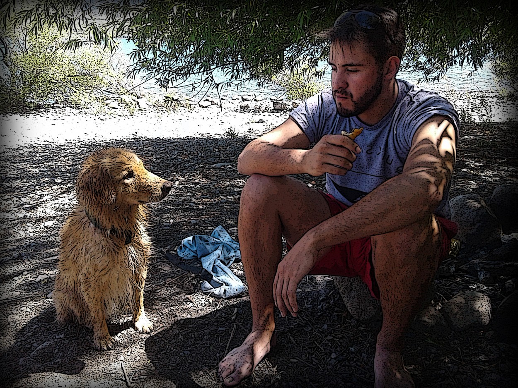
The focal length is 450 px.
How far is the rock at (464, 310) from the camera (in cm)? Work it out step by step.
Endpoints: (443, 310), (491, 310)
Real size ≈ 26.5 cm
Size in the image = 491 − 443 = 48 px
Depth = focal length × real size ÷ size in the image = 450 × 26.5 ÷ 48 = 248.4 cm
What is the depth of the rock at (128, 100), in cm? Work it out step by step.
Endpoints: (120, 99), (135, 101)
Real size ≈ 26.9 cm
Size in the image = √((135 − 120)² + (101 − 99)²) = 15 px
Depth = focal length × real size ÷ size in the image = 450 × 26.9 ÷ 15 = 807.0 cm
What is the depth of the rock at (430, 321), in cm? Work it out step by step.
Endpoints: (412, 326), (448, 326)
Real size ≈ 19.7 cm
Size in the image = 448 − 412 = 36 px
Depth = focal length × real size ÷ size in the image = 450 × 19.7 ÷ 36 = 246.2 cm
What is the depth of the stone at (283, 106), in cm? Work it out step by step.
Endpoints: (272, 105), (291, 106)
Real size ≈ 32.9 cm
Size in the image = √((291 − 272)² + (106 − 105)²) = 19 px
Depth = focal length × real size ÷ size in the image = 450 × 32.9 ÷ 19 = 779.2 cm
